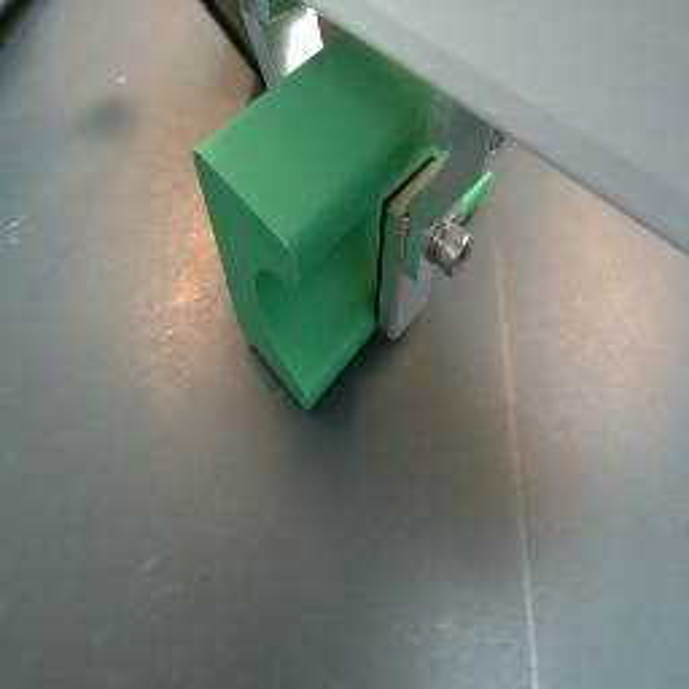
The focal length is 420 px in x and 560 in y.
(1) Measure the straight-line distance from the surface at x=240, y=316 to the surface at x=579, y=114.
A) 5.6 cm
B) 20.1 cm
C) 38.3 cm
D) 10.6 cm
Solution: D)
(2) Seen from the camera, which is farther off, the surface at x=343, y=663 or the surface at x=579, y=114?
A) the surface at x=579, y=114
B) the surface at x=343, y=663
Solution: B)
(3) Tell me the distance from the viewpoint to the surface at x=216, y=633.
A) 11.0 cm
B) 6.1 cm
Solution: A)
(4) What is the distance between the camera and the surface at x=684, y=195?
A) 17.7 cm
B) 9.9 cm
C) 31.7 cm
D) 5.6 cm
Solution: D)
(5) Compute the norm of the vector from the surface at x=111, y=321 to the surface at x=684, y=195.
A) 15.9 cm
B) 28.6 cm
C) 51.4 cm
D) 8.9 cm
Solution: A)
(6) Can you tell me which is farther away, the surface at x=265, y=297 or the surface at x=111, y=321?
A) the surface at x=111, y=321
B) the surface at x=265, y=297
Solution: A)
(7) Give the depth of the surface at x=240, y=316 relative to the camera.
A) 22.4 cm
B) 14.0 cm
Solution: B)
(8) Estimate how far the surface at x=265, y=297 lies from the surface at x=216, y=633 in the physical scene.
A) 13.0 cm
B) 7.0 cm
C) 44.9 cm
D) 24.2 cm
Solution: B)
